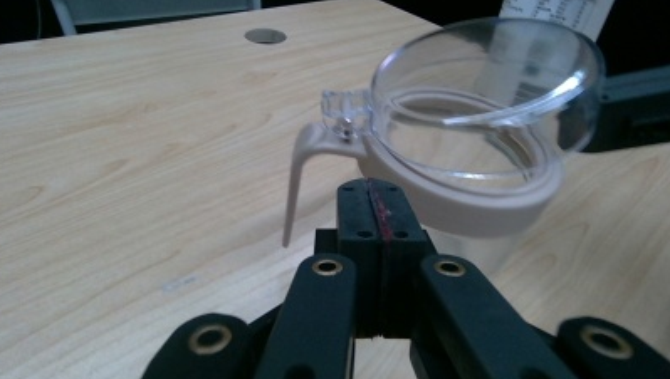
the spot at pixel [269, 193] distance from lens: 24.3cm.
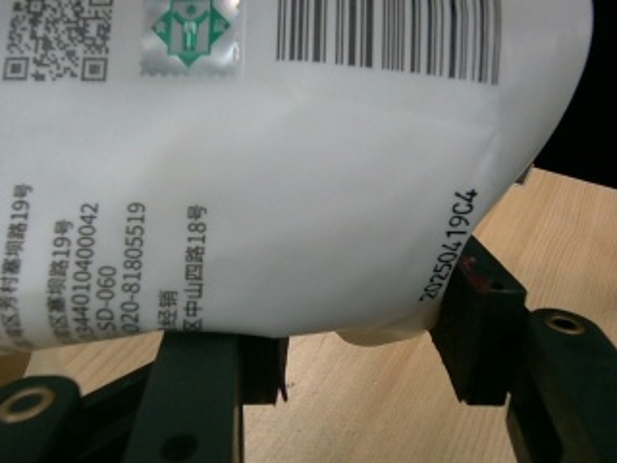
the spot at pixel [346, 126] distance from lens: 6.1cm.
